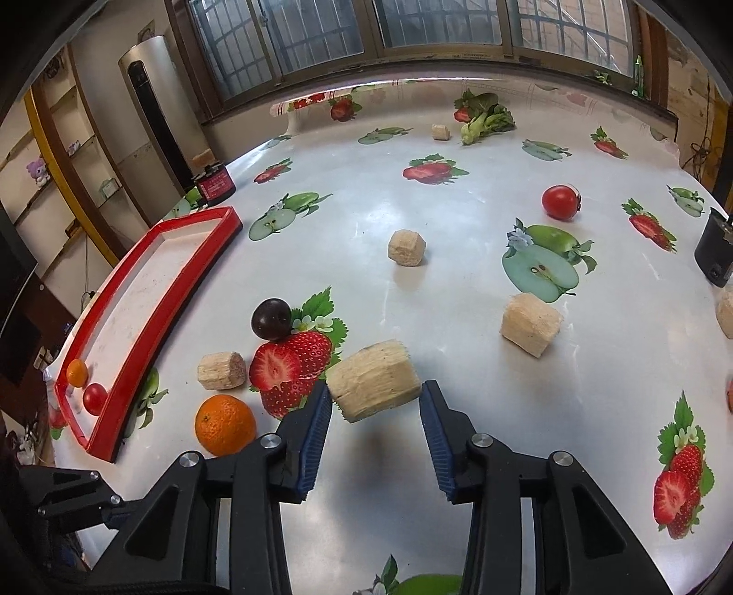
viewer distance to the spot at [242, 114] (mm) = 1344
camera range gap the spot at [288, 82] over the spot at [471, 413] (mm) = 1038
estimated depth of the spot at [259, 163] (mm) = 460
